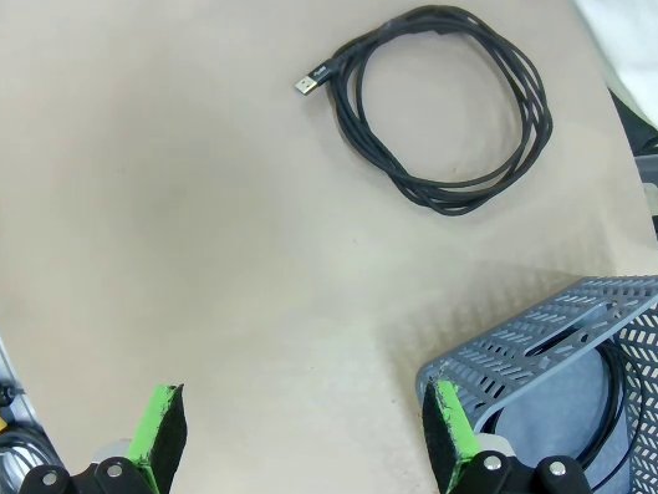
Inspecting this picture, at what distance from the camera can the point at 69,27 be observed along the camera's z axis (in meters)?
0.30

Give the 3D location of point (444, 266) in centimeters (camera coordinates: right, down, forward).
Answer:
(9.0, 1.5, 34.5)

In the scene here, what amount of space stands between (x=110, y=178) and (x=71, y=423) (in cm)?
19.9

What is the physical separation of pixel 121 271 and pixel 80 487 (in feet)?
0.83

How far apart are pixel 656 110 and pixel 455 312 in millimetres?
282

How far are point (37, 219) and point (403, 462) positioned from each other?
35.5 cm

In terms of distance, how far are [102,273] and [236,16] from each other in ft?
0.74

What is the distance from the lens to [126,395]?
310 mm

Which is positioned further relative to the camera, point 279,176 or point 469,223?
point 469,223

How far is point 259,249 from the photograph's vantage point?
0.33 metres

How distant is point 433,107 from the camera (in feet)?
1.13

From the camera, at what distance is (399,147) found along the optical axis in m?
0.34

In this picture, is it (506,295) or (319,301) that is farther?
(506,295)

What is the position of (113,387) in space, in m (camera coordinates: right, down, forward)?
(-0.166, 0.108, 0.309)

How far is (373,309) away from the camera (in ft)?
1.10

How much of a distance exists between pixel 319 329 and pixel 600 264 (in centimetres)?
26.6

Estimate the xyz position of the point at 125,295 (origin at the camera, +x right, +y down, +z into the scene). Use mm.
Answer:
(-152, 35, 311)

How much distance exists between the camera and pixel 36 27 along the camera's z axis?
0.30m

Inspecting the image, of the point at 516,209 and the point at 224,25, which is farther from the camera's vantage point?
the point at 516,209

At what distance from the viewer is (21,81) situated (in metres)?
0.30

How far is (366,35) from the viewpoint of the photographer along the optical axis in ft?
1.06
